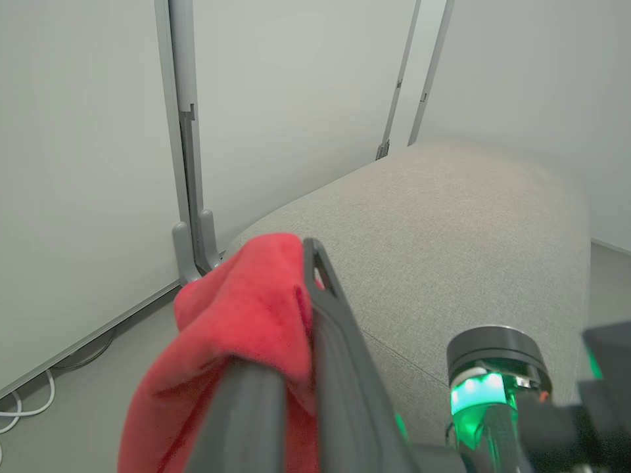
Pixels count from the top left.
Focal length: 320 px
Question: What depth does the camera see the point at (279, 157) at? [inches] No need to be exact.
Answer: 37

Question: Of the two, the seat at (465, 224) and the point at (244, 118), which one is farther back?
Answer: point at (244, 118)

Question: Would the point at (36, 50) be more than 7 inches from the camera in this shot?
Answer: Yes.

Question: i need the depth for the point at (570, 265)
[inches] No need to be exact.
Answer: 22

Question: Farther one, the point at (93, 247) or the point at (76, 54)?
Answer: point at (93, 247)

